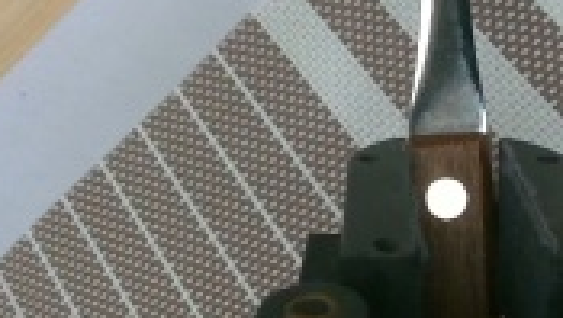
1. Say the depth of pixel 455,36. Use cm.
11 cm
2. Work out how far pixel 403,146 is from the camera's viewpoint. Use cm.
10 cm
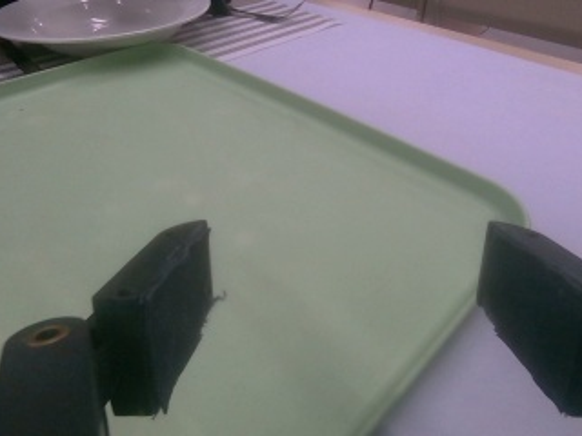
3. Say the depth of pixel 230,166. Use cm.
27 cm
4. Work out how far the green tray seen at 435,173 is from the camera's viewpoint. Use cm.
25 cm
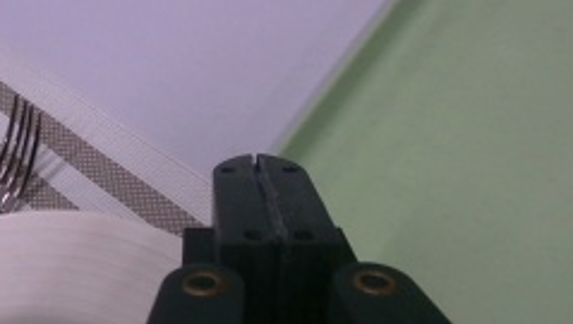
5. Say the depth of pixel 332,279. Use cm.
7 cm
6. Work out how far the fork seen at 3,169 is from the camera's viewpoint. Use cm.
21 cm
